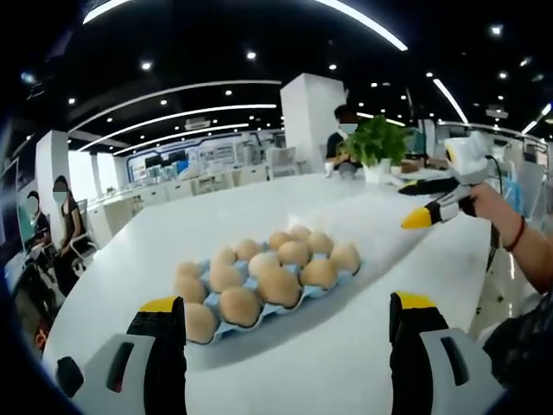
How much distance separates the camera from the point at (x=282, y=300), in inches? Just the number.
6.7
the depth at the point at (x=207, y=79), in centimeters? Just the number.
292.4
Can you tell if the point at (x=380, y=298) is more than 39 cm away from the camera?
No.
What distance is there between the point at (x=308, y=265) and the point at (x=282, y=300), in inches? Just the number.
2.1
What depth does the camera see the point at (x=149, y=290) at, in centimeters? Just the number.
23.3
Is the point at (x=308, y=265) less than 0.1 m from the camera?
No.
